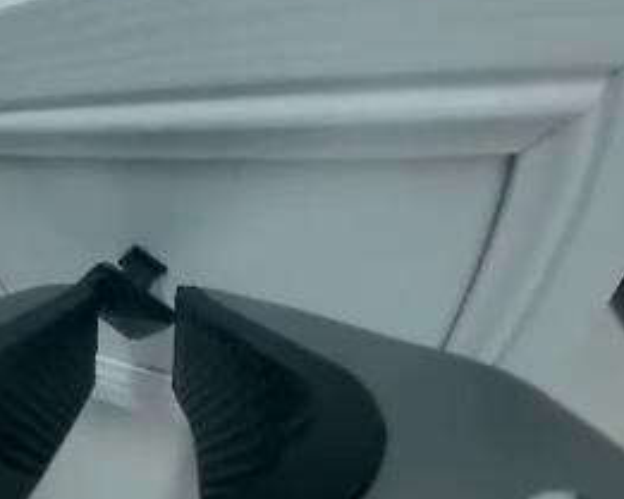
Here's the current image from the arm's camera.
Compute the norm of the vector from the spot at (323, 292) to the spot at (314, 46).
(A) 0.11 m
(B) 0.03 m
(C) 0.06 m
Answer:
A
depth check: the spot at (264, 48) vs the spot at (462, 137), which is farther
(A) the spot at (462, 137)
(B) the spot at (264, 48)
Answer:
A
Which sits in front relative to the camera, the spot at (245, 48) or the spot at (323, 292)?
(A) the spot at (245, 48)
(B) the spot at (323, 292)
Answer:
A
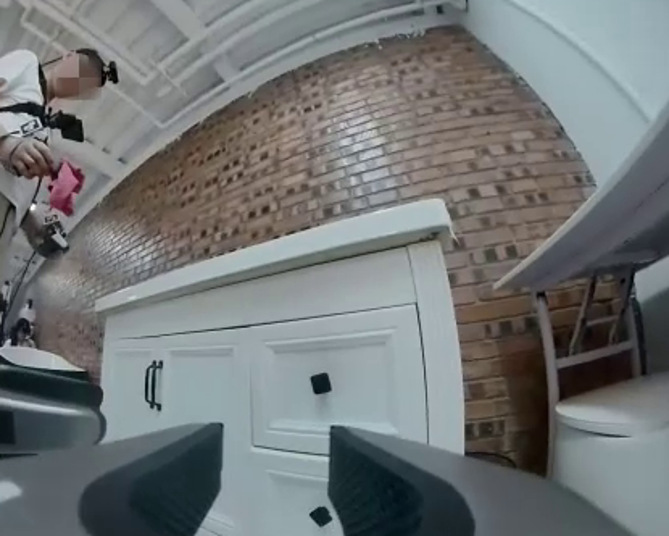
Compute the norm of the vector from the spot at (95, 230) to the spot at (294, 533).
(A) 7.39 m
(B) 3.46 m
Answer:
B
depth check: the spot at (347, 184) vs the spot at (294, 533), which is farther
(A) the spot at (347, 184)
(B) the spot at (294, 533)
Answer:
A
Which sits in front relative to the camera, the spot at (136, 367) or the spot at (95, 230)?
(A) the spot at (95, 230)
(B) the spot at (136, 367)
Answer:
B
